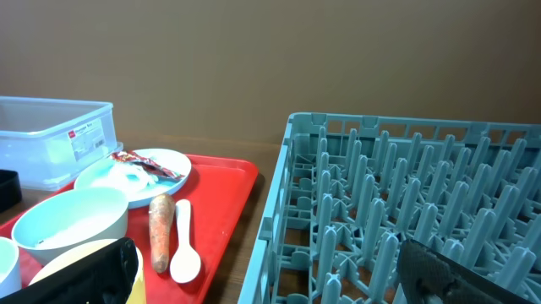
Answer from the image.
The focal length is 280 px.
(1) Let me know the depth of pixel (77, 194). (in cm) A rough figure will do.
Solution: Estimated at 37cm.
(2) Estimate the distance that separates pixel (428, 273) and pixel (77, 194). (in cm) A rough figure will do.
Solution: Best guess: 43cm.
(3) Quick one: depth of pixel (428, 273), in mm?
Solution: Roughly 78mm from the viewpoint.
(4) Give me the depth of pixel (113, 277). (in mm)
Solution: Roughly 81mm from the viewpoint.
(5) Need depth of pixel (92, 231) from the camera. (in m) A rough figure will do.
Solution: Looks like 0.35m.
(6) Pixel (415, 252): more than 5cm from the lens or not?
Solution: yes
